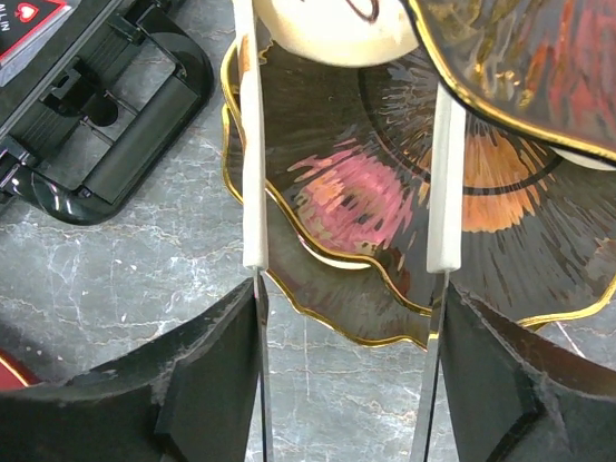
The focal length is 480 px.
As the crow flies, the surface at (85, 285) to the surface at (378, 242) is 19.0 centimetres.
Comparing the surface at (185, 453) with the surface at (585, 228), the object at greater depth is the surface at (585, 228).
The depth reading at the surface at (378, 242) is 27.6 centimetres.
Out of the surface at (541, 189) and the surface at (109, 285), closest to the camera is the surface at (541, 189).
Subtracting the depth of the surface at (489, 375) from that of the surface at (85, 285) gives 23.4 centimetres.
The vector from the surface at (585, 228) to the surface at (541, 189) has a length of 2.3 centimetres.
